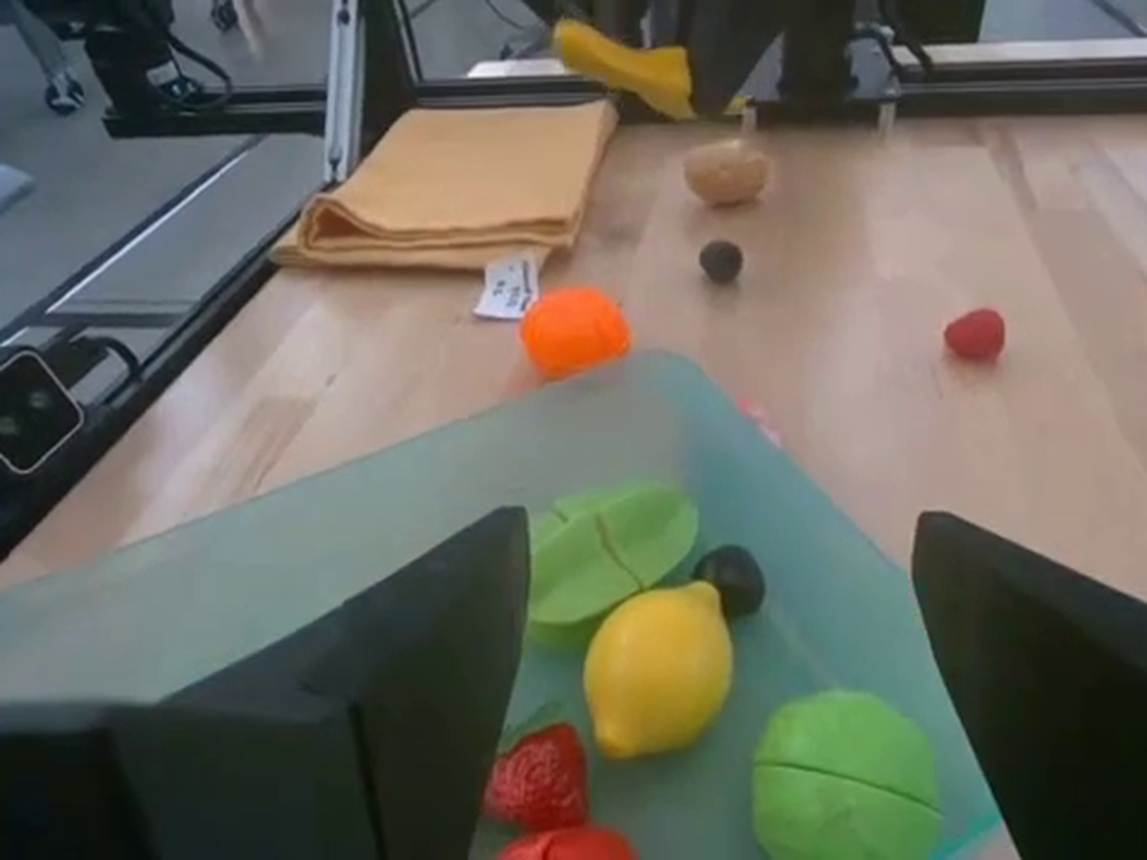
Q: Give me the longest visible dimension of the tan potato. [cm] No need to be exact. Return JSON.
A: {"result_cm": 6}
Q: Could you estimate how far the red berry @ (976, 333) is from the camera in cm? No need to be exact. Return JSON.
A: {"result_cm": 37}
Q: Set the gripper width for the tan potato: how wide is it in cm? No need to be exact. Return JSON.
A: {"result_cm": 4}
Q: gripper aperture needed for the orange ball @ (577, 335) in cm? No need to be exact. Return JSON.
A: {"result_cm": 5}
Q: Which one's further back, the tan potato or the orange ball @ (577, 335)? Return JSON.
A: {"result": "tan potato"}
